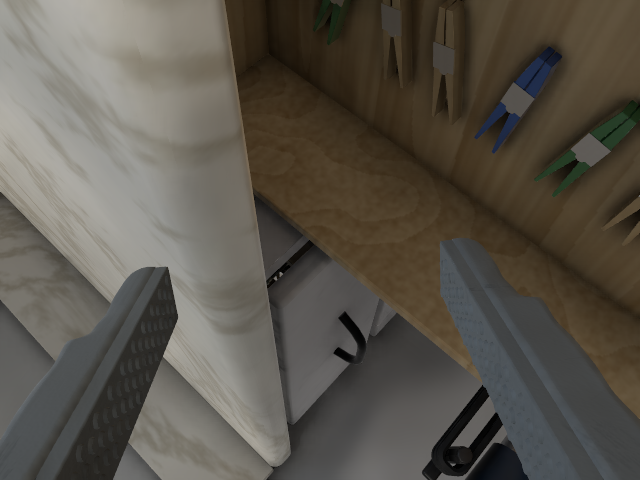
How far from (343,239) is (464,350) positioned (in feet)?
0.34

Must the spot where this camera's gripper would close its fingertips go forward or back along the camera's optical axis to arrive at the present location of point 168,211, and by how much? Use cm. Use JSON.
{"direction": "forward", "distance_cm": 3.6}

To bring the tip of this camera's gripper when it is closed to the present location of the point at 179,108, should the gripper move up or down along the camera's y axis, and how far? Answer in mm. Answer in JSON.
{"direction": "up", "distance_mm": 47}

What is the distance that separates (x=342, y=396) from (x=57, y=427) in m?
0.76

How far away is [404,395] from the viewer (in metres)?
0.83

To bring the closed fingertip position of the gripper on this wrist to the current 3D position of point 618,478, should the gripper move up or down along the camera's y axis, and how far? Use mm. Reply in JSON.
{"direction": "down", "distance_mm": 21}

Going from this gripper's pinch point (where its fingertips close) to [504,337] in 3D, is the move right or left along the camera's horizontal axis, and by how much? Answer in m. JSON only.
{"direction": "right", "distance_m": 0.040}

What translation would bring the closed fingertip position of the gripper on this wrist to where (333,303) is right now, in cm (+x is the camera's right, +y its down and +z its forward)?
(1.6, 4.5, 35.9)

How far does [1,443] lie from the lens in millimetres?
99

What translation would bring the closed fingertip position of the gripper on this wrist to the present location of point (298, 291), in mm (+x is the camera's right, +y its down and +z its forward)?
(-12, 26, 256)

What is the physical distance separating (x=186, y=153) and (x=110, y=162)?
51 millimetres

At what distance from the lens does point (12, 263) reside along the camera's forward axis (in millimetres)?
898

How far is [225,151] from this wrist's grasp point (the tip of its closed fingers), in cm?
5.2

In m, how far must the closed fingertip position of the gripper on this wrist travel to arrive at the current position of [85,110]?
0.09

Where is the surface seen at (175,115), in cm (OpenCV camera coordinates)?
(-3.9, -3.4, 16.0)

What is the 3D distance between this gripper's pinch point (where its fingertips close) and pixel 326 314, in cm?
37.0

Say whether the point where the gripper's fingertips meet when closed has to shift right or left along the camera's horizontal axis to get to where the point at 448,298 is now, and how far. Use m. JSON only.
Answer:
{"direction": "right", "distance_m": 0.039}

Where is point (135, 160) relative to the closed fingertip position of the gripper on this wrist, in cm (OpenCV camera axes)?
(-5.4, -3.6, 1.6)

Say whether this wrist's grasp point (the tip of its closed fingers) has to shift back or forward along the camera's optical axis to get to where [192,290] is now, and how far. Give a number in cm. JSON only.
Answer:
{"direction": "forward", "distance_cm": 10.5}

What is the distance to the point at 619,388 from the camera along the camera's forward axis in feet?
1.12
